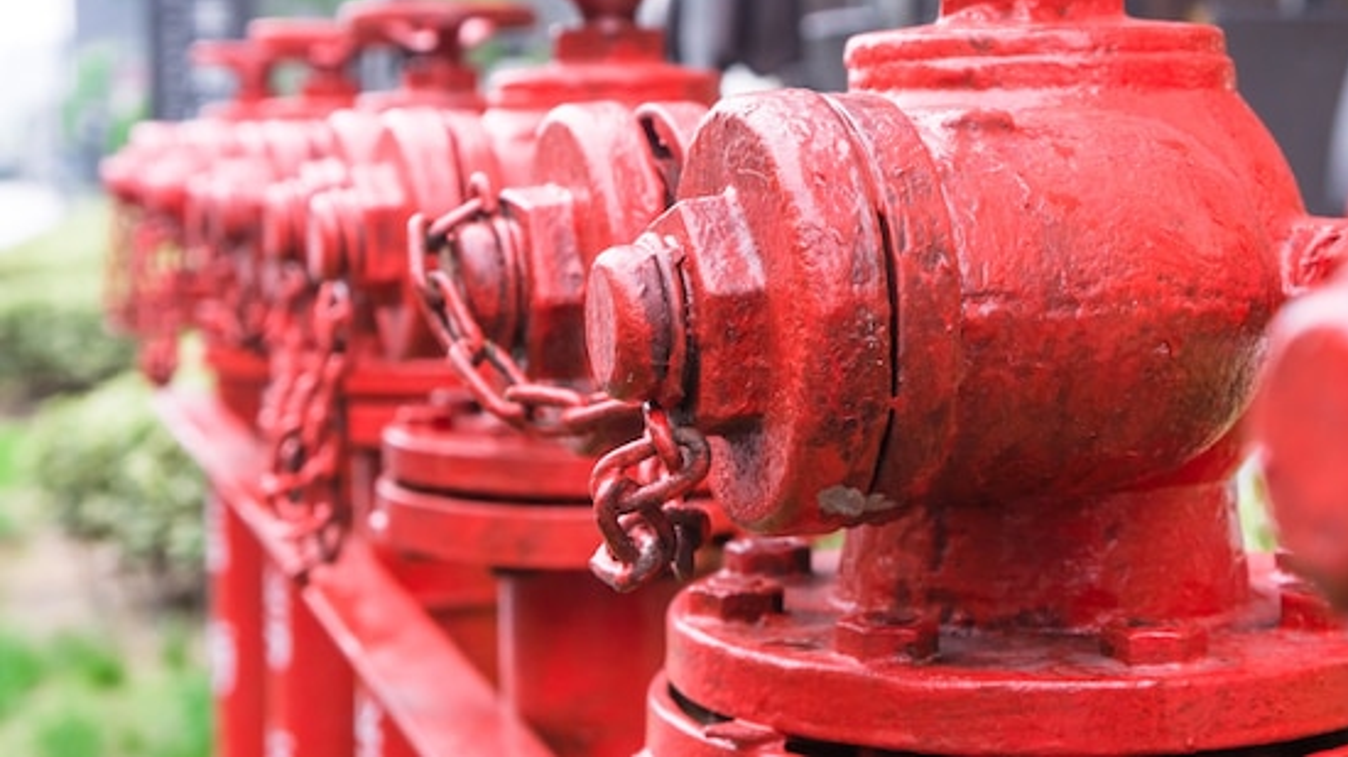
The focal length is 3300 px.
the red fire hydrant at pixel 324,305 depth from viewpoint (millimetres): 1674
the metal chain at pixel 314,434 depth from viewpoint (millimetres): 1672
